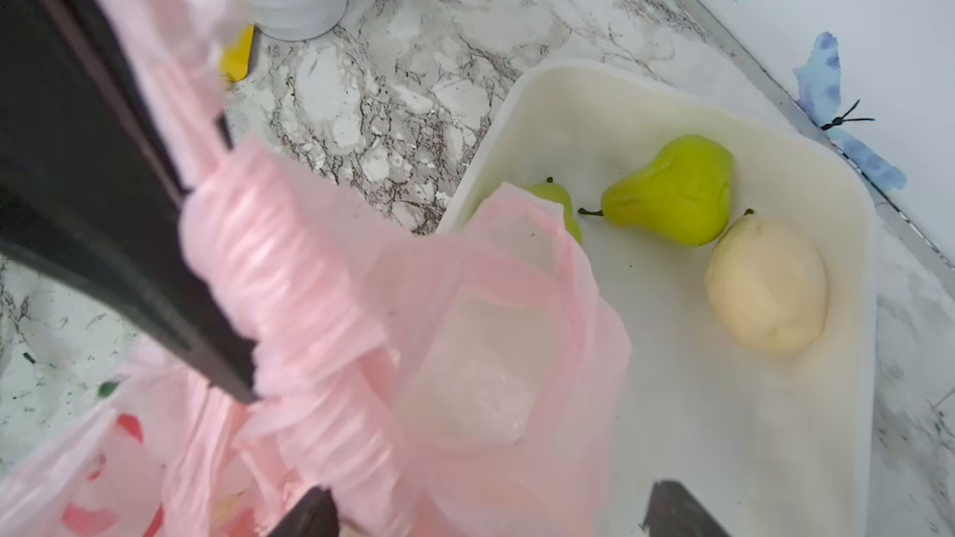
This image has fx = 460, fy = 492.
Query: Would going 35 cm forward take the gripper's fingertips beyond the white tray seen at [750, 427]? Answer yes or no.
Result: Yes.
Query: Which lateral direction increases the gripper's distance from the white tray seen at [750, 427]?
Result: Left.
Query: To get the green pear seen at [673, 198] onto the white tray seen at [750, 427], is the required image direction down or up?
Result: Down.
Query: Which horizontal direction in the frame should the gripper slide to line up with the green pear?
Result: Right.
